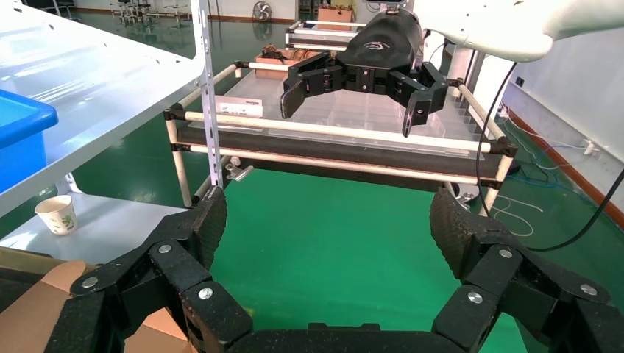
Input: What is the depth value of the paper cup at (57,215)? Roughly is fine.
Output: Around 0.74 m
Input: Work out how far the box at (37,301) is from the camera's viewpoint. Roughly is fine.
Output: Around 0.40 m
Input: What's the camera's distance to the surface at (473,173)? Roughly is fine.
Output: Around 0.96 m
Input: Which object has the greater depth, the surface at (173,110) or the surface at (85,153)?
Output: The surface at (173,110)
